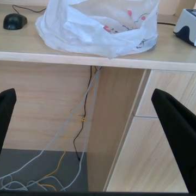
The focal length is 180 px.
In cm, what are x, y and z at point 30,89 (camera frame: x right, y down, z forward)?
(-37.0, -4.6, 94.6)

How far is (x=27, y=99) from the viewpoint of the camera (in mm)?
983

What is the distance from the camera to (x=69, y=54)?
0.351 meters

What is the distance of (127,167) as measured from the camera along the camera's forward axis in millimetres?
609

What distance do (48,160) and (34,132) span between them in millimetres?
222

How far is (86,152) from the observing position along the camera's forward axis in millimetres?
1268

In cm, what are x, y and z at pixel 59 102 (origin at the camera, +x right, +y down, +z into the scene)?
(-22.3, 2.7, 101.4)

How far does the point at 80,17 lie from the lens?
27.5 cm

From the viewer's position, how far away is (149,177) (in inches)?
25.73

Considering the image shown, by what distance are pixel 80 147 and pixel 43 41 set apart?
98.4cm

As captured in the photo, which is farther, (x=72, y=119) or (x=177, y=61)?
(x=72, y=119)

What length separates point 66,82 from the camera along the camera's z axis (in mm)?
938

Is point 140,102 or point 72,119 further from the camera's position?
point 72,119

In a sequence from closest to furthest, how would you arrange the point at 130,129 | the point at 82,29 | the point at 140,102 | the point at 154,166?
the point at 82,29
the point at 140,102
the point at 130,129
the point at 154,166

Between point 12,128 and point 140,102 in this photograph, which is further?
point 12,128

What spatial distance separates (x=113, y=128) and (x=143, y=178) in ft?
0.686

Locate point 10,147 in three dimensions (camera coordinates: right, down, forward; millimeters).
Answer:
(-639, 365, 1232)

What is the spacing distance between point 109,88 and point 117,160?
10.63 inches

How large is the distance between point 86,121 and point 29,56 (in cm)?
80.4

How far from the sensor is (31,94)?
967 millimetres

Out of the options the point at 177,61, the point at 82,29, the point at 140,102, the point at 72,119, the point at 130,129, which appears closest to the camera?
the point at 82,29

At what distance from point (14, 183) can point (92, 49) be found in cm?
109.0

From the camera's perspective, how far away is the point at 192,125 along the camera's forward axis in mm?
106
